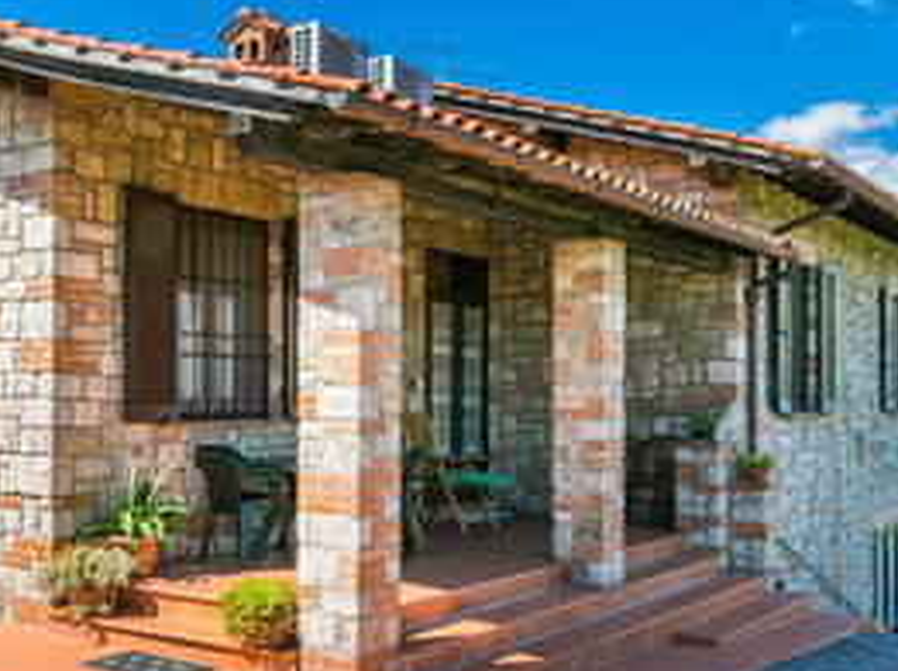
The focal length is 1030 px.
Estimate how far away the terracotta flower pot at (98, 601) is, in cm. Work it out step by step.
Endpoints: (66, 605), (121, 604)
True size ≈ 37.1 cm
Size in pixels = √((121 - 66)² + (605 - 604)²) = 55 px
Depth = focal length · true size / size in pixels = 1030 · 37.1 / 55 = 694.8 cm
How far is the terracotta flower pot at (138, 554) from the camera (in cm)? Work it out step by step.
Endpoints: (107, 544), (159, 544)
True size ≈ 36.1 cm
Size in pixels = 159 - 107 = 52 px
Depth = focal length · true size / size in pixels = 1030 · 36.1 / 52 = 715.1 cm
